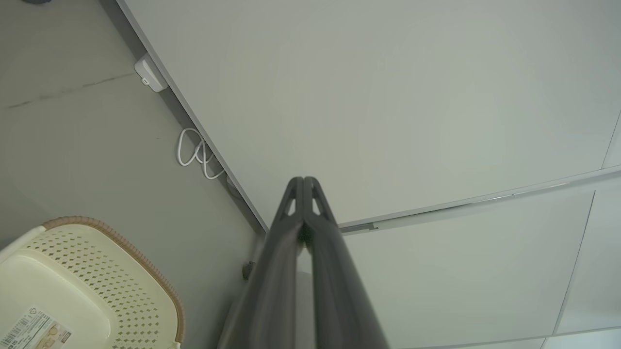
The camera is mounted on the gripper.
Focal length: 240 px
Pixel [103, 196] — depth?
48.8 cm.
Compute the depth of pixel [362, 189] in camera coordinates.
83.2 cm.
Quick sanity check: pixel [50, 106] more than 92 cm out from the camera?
No.
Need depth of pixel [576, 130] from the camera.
65.7 cm.
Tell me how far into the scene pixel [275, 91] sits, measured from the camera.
66.5 cm.
